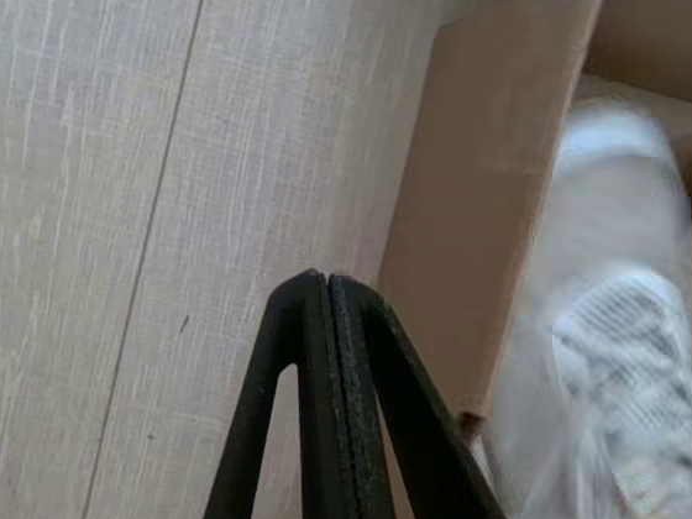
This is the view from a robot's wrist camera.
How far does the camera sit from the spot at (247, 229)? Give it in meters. 0.351 m
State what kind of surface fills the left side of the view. It is a pale greyish-beige surface that looks like wood-effect flooring.
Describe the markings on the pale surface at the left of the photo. It has fine, light streaks like a woodgrain or woven texture, with a thin dark seam running down it.
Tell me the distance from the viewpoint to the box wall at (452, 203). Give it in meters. 0.303 m
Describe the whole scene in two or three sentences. A black two-fingered gripper, with its fingers closed together, reaches up from the bottom of the view over a pale, streaky surface. On the right is an open brown cardboard box. Inside it are blurry white and clear items that look like they may be plastic packaging.
